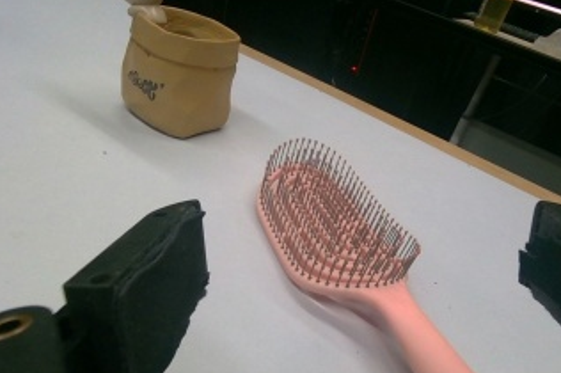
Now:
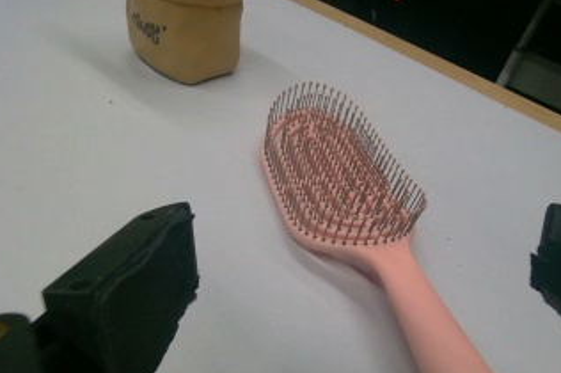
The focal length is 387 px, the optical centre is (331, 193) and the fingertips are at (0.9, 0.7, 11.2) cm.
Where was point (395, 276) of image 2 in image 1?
[397, 314]
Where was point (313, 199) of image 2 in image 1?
[311, 246]
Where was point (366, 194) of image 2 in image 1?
[361, 241]
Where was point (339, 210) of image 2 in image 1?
[338, 256]
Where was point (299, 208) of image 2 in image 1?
[298, 255]
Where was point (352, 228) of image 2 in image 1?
[352, 272]
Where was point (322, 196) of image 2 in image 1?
[319, 243]
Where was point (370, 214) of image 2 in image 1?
[367, 259]
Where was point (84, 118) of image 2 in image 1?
[79, 167]
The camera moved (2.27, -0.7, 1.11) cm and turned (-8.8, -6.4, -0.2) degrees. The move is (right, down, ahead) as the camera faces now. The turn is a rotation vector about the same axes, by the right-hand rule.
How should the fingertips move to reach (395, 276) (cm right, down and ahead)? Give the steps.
In image 1: (397, 314)
Lens distortion: small
Corrected for the turn = (397, 314) rotated by (8.8, 6.4, 0.2) degrees = (439, 254)
Disparity in x = 439 - 395 = 44 px
Pixels from centre = 439 - 331 = 108 px
Depth = (focal length * move right - pixels from centre * move ahead) / disparity = (387 * 2.27 - 108 * 1.11) / 44 = (878.49 - 119.88) / 44 = 758.61 / 44 = 17.2 cm
Right of the camera = (x - centre x) * depth / focal length = (395 - 331) * 17.2 / 387 = 2.8 cm
Down from the camera = (y - centre y) * depth / focal length = (276 - 193) * 17.2 / 387 = 3.7 cm
From the fingertips = (right, down, depth) - fingertips = (2.8, 3.7, 17.2) - (0.9, 0.7, 11.2) = (1.9, 3.0, 6.0) cm
If I closed now, would that point be between the fingertips? no
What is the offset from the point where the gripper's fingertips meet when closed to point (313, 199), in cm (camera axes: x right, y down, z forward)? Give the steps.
In image 1: (311, 246)
Lens distortion: small
Corrected for the turn = (311, 246) rotated by (8.8, 6.4, 0.2) degrees = (354, 186)
Disparity in x = 354 - 313 = 41 px
Pixels from centre = 354 - 331 = 23 px
Depth = (focal length * move right - pixels from centre * move ahead) / disparity = (387 * 2.27 - 23 * 1.11) / 41 = (878.49 - 25.53) / 41 = 852.96 / 41 = 20.8 cm
Right of the camera = (x - centre x) * depth / focal length = (313 - 331) * 20.8 / 387 = -1.0 cm
Down from the camera = (y - centre y) * depth / focal length = (199 - 193) * 20.8 / 387 = 0.3 cm
From the fingertips = (right, down, depth) - fingertips = (-1.0, 0.3, 20.8) - (0.9, 0.7, 11.2) = (-1.9, -0.4, 9.6) cm
If I closed now, would that point be between the fingertips? no
